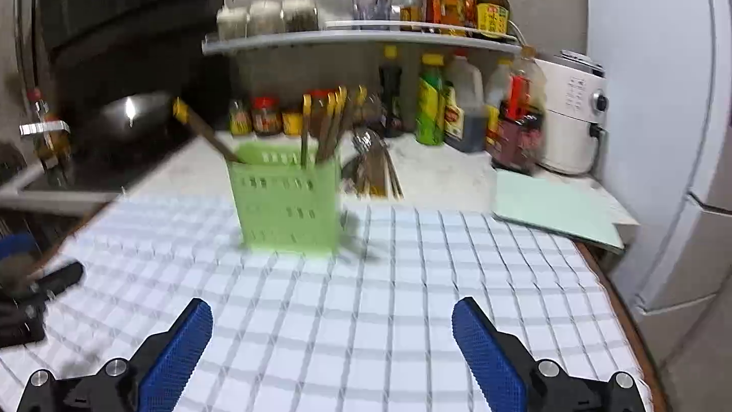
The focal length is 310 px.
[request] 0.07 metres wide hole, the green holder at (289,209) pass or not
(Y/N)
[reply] N.
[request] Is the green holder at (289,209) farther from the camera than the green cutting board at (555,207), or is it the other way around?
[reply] Looks like the green cutting board.
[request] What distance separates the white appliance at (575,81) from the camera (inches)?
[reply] 19.3 inches from the camera.
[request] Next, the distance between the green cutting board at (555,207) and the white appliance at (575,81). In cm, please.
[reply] About 30.9 centimetres, straight-line.
